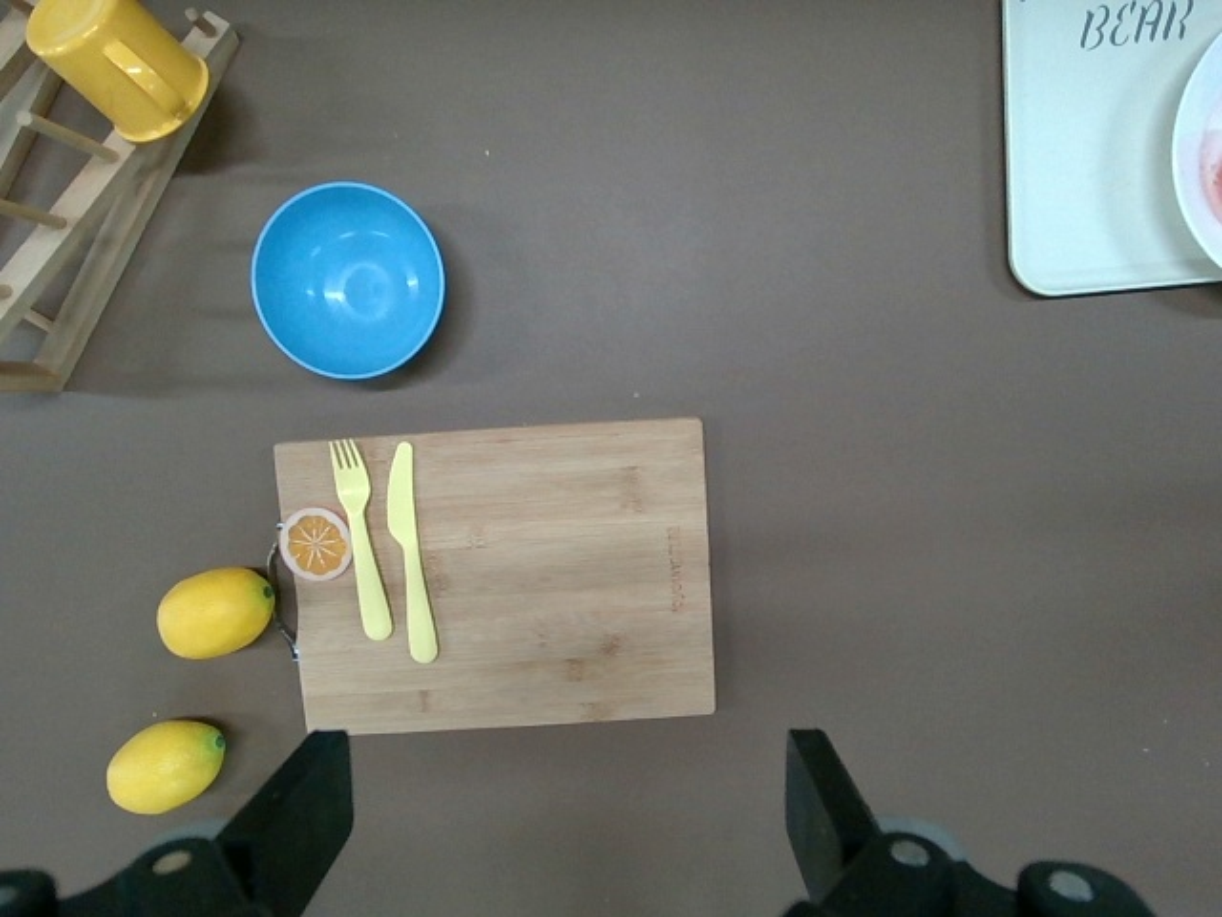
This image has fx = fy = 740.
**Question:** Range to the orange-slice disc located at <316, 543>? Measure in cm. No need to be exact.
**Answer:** 57 cm

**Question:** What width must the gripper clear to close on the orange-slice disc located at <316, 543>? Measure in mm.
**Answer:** 55 mm

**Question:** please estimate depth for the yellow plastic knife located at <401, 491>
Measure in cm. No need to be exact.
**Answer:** 56 cm

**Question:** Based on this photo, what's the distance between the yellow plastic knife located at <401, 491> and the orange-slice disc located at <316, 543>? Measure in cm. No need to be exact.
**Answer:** 8 cm

